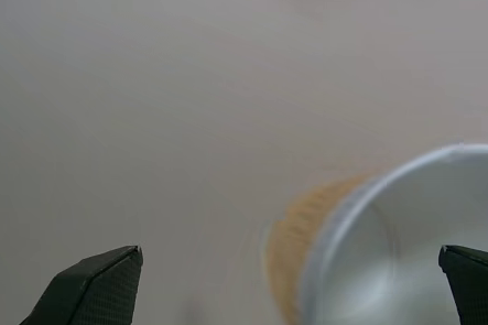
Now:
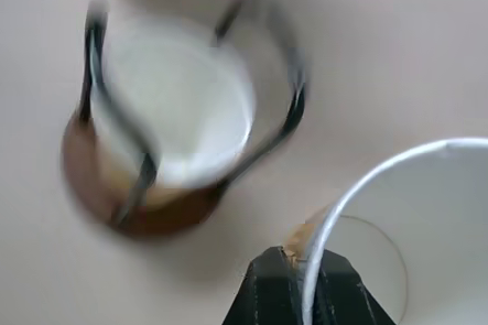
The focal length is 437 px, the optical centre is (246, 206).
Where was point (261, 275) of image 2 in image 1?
on the gripper
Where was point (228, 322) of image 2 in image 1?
on the gripper
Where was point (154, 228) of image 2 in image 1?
out of view
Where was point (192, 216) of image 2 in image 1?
out of view
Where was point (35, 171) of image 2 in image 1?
out of view
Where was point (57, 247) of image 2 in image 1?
out of view
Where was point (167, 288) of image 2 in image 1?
out of view
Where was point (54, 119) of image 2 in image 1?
out of view
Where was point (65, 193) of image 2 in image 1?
out of view
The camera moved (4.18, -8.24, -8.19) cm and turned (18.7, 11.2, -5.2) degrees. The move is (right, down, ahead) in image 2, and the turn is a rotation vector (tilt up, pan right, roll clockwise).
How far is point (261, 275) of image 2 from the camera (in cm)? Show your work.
In image 1: it moves with the camera, so can't triangulate
Estimated depth: about 7.5 cm
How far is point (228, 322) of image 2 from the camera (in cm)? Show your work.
In image 1: it moves with the camera, so can't triangulate
Estimated depth: about 7.0 cm
